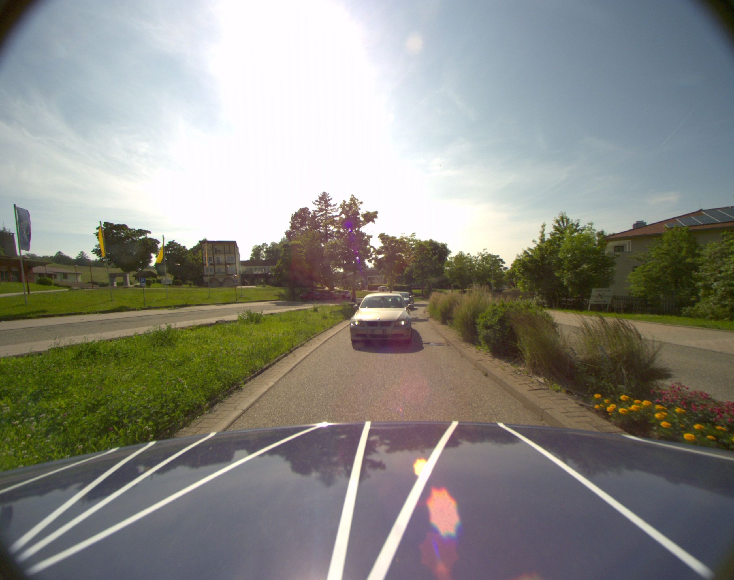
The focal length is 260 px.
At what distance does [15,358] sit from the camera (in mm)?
6544

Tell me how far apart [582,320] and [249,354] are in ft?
46.8

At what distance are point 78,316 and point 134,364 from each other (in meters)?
22.0

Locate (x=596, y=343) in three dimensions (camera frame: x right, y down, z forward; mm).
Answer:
(3257, 723, 3677)

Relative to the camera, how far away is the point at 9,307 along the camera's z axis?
1791cm

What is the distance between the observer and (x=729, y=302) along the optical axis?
28.0 feet

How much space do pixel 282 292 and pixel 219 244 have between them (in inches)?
1491

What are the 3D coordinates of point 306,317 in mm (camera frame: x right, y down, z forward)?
(-2956, 1180, 12278)

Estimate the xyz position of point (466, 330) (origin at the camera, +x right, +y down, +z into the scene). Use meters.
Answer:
(2.47, 0.96, 6.53)

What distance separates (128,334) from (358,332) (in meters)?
10.2

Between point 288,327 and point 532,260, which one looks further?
point 532,260

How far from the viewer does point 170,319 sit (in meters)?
16.8

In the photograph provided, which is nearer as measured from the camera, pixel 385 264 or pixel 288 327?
pixel 288 327

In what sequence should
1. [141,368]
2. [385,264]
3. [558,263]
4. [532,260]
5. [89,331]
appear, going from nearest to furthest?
[141,368] → [89,331] → [558,263] → [532,260] → [385,264]

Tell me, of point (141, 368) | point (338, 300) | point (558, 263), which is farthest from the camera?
point (338, 300)

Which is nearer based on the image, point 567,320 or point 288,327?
point 288,327

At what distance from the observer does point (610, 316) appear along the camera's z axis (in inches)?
482

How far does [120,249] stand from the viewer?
69.4 meters

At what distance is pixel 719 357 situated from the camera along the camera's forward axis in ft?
19.1

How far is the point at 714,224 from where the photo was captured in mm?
25876

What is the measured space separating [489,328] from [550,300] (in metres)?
13.7

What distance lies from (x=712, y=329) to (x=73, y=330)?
25.7 meters

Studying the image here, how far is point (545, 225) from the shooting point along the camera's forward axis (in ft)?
54.4
